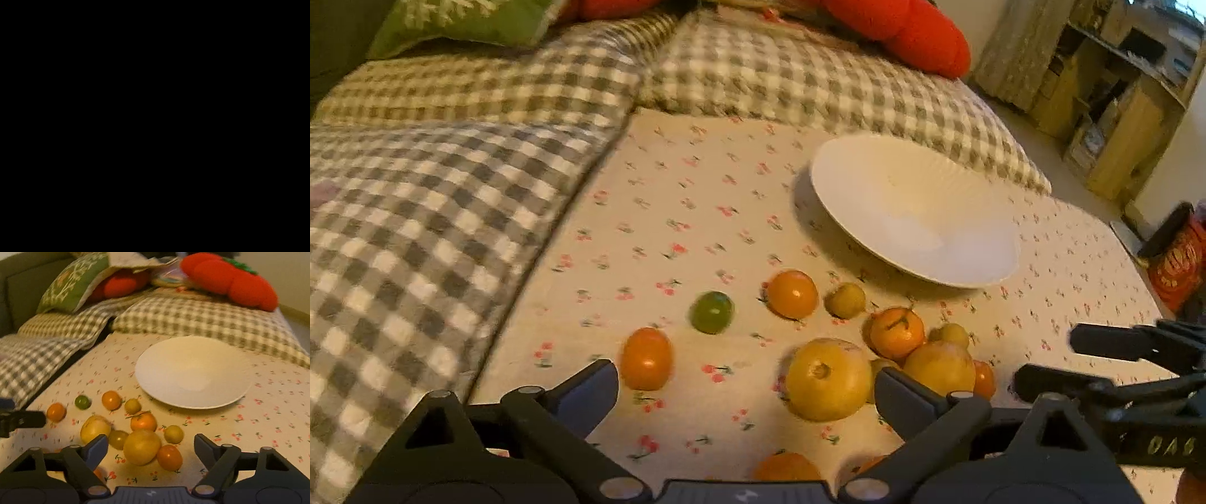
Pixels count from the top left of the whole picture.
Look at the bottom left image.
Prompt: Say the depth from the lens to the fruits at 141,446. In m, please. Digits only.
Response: 0.209

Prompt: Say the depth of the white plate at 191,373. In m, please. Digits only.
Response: 0.356

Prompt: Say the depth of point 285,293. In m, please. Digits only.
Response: 1.601

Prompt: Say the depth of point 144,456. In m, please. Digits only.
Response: 0.207

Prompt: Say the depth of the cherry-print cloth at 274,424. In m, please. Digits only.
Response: 0.255

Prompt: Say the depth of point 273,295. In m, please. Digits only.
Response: 0.458

